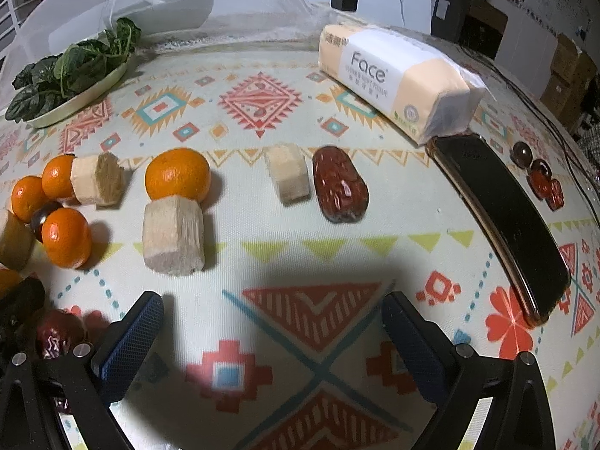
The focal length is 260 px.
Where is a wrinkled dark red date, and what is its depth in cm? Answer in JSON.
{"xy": [341, 188], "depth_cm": 12.2}
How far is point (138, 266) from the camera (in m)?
0.125
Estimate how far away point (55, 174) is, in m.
0.124
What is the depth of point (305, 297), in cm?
11.7
